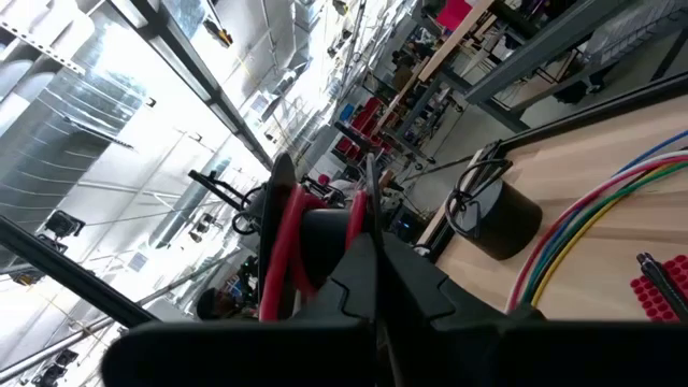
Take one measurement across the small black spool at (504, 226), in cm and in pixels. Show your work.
True span ≈ 10.0 cm
Edge pixels: (474, 193), (523, 246)
Apparent span = √((523 - 474)² + (246 - 193)²) = 72 px
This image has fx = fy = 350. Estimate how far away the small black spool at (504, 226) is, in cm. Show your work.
Depth = focal length × true span / apparent span = 350 × 10.0 / 72 = 48.6 cm
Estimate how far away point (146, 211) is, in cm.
447.8
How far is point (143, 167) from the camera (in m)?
3.95
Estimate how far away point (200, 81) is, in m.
2.62
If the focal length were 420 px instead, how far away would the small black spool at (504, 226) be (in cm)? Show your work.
Depth = focal length × true span / apparent span = 420 × 10.0 / 72 = 58.3 cm
